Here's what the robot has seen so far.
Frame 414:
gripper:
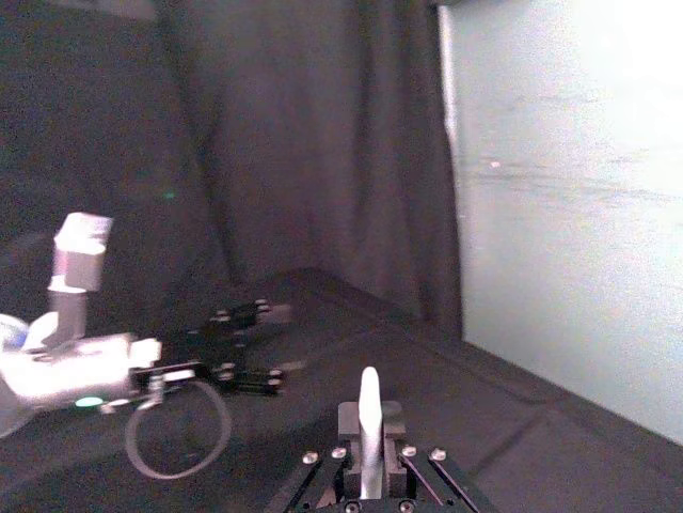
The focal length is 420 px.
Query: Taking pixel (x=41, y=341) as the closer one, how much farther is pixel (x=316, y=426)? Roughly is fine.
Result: 13 cm
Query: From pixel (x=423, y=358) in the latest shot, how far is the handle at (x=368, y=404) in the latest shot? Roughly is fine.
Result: 41 cm
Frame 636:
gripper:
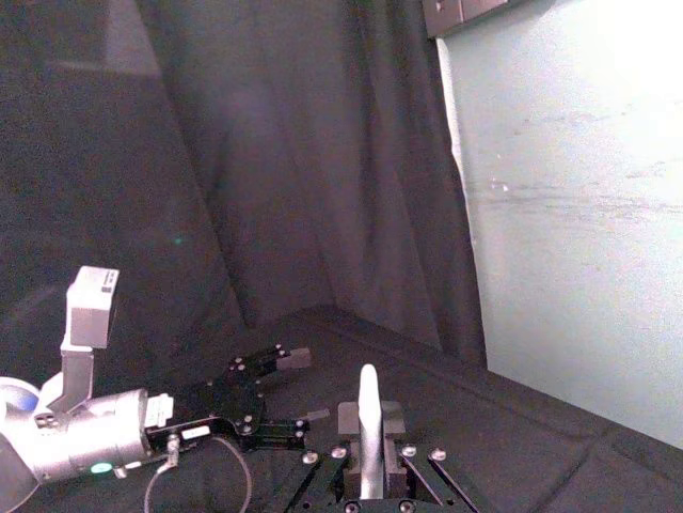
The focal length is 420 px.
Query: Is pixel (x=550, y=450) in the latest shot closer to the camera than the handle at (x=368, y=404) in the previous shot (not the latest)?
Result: no
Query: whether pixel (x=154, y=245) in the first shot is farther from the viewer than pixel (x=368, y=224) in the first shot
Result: no
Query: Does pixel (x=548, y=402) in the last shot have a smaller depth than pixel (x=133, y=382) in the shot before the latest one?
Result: no
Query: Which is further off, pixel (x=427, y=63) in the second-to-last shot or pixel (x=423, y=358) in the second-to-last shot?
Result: pixel (x=427, y=63) in the second-to-last shot
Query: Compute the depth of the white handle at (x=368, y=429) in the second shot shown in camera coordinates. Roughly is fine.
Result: 14 cm
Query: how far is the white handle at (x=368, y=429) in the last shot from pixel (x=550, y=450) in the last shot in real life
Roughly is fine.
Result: 34 cm
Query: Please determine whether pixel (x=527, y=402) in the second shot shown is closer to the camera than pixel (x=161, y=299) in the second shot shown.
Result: yes
